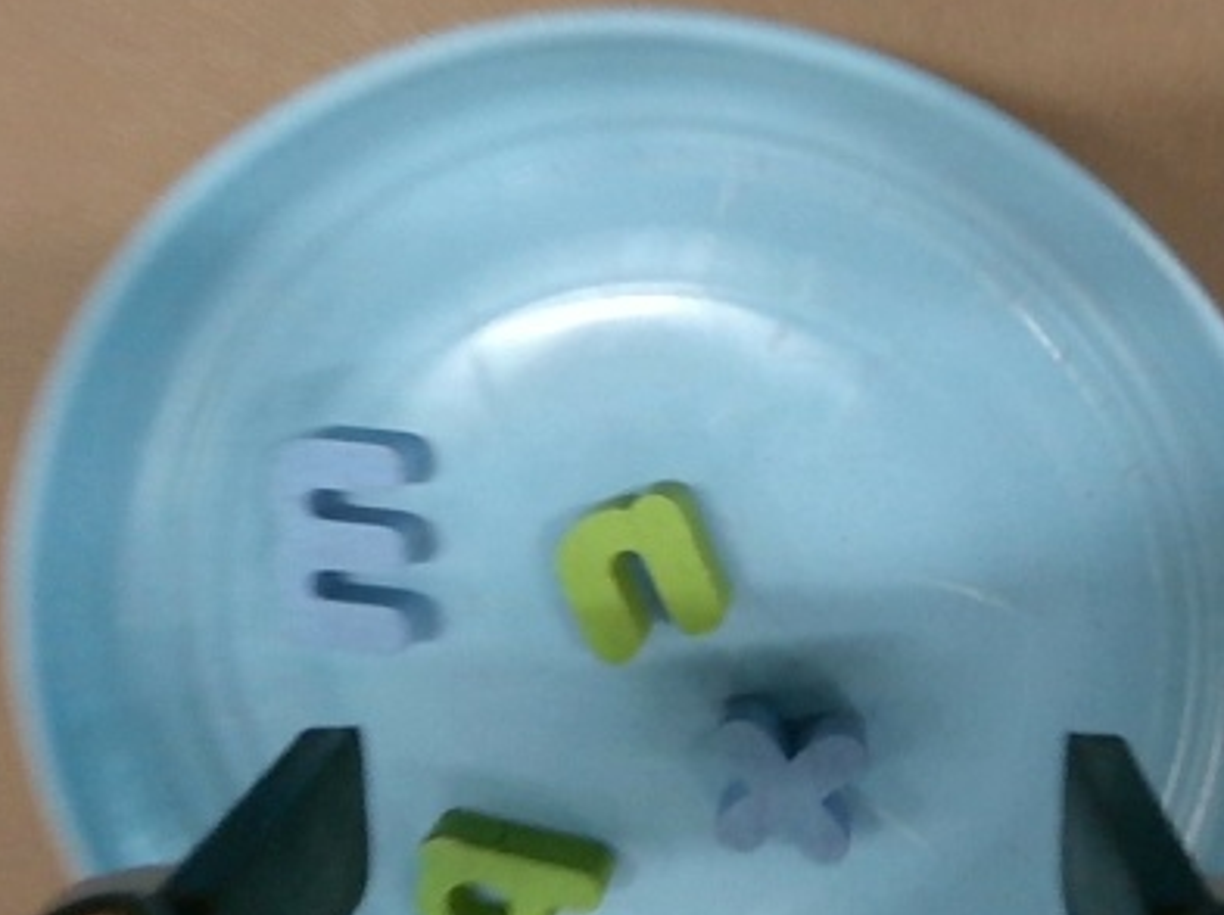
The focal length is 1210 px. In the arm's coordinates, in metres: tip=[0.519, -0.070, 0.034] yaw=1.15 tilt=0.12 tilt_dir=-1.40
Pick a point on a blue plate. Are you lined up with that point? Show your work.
Blue plate: pixel (1088, 396)
Going straight down, the gripper lands at: (742, 707)
Gap right in the image ≈ 0.054 m
Gap up in the image ≈ 0.051 m
Image right, in the arm's axes = (cos(yaw), sin(yaw)) = (cos(1.15), sin(1.15)) = (0.408, 0.913)
Image up, in the arm's axes = (-sin(yaw), cos(yaw)) = (-0.913, 0.408)
Move = gap right * image right + gap up * image up = 0.054 * (0.408, 0.913) + 0.051 * (-0.913, 0.408) = (-0.025, 0.070) m
Target = tip + move = (0.519, -0.070) + (-0.025, 0.070) = (0.494, 0.000) m
Distance to move = sqrt((-0.025)^2 + 0.070^2) = 0.074 m
Lined up (within 0.02 m)? 0.074 >= 0.02, so no
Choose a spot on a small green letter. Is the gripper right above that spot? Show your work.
Small green letter: pixel (646, 574)
Going straight down, the gripper lands at: (742, 707)
Gap right in the image ≈ -0.015 m
Gap up in the image ≈ 0.022 m
Image right, in the arm's axes = (cos(yaw), sin(yaw)) = (cos(1.15), sin(1.15)) = (0.408, 0.913)
Image up, in the arm's axes = (-sin(yaw), cos(yaw)) = (-0.913, 0.408)
Move = gap right * image right + gap up * image up = -0.015 * (0.408, 0.913) + 0.022 * (-0.913, 0.408) = (-0.026, -0.005) m
Target = tip + move = (0.519, -0.070) + (-0.026, -0.005) = (0.493, -0.075) m
Distance to move = sqrt((-0.026)^2 + (-0.005)^2) = 0.026 m
Lined up (within 0.02 m)? 0.026 >= 0.02, so no
